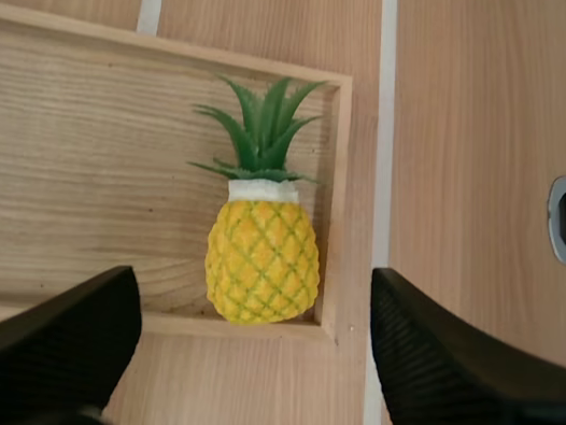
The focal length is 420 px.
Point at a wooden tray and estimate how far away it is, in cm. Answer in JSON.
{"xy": [80, 131], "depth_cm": 23.3}
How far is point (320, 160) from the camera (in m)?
0.27
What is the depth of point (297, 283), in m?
0.20
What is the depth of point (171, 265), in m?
0.23
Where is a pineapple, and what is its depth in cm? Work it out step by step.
Location: (262, 257)
Edges: (254, 323), (256, 96)
Size in the image = sqrt((256 - 254)^2 + (323 - 96)^2) = 227 px
Real size ≈ 11.2 cm
Distance = focal length * real size / size in the image = 420 * 11.2 / 227 = 20.7 cm
